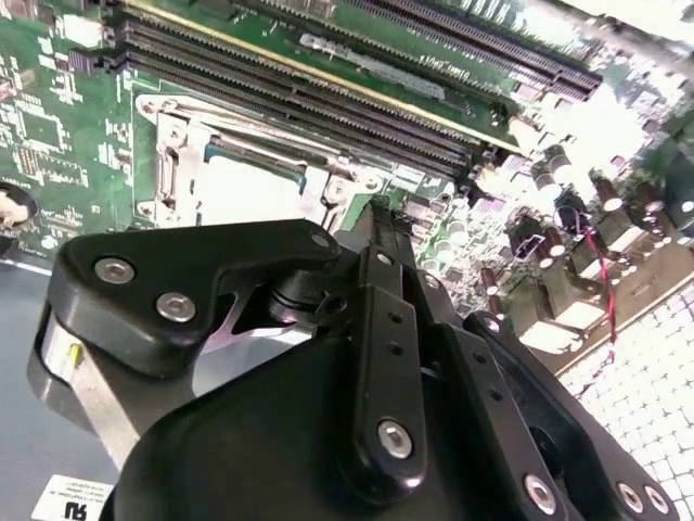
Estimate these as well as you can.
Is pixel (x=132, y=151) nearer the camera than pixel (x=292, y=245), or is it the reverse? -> Pixel (x=292, y=245)
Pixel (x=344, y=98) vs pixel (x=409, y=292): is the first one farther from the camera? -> Yes
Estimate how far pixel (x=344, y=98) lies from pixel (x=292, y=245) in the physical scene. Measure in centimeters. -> 7.7 centimetres
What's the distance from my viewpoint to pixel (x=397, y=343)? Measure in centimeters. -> 8.3 centimetres
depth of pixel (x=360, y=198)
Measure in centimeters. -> 18.8 centimetres
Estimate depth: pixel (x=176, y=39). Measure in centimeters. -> 14.6 centimetres
